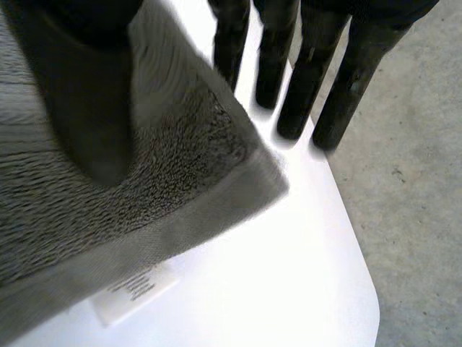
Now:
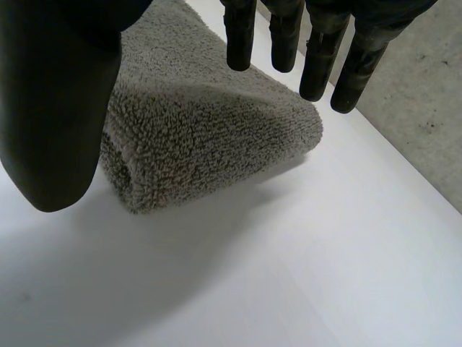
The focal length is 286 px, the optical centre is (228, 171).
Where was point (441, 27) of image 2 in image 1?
out of view
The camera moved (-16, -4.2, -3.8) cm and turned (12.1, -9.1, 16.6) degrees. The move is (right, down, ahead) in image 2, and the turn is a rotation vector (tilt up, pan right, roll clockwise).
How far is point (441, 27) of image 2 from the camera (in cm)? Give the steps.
Match in image 1: out of view, so can't triangulate
Depth ≈ 52.5 cm
